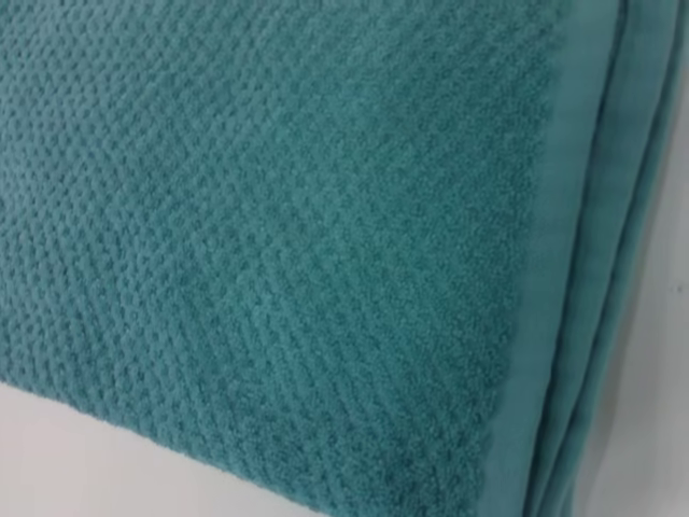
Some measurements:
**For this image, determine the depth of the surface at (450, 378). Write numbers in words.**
Twenty centimetres

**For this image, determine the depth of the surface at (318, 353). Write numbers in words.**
Twenty-two centimetres

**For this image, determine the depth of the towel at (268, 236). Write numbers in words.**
Twenty-three centimetres

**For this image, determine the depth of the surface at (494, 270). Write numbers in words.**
Twenty centimetres

